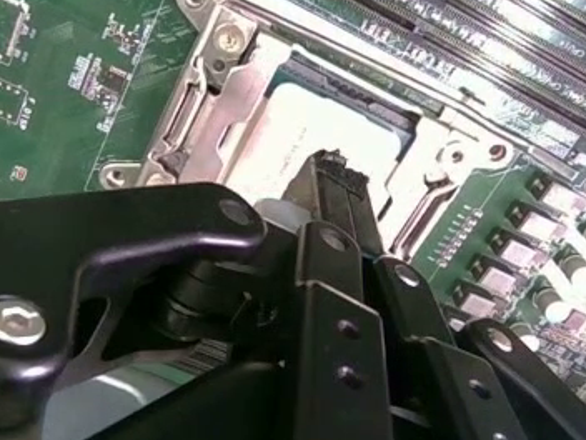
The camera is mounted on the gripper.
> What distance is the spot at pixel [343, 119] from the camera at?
about 6.9 inches
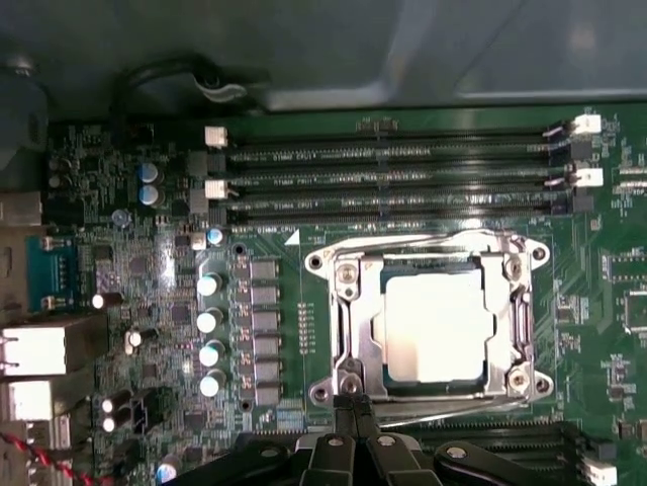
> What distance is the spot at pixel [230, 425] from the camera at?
about 6.7 inches
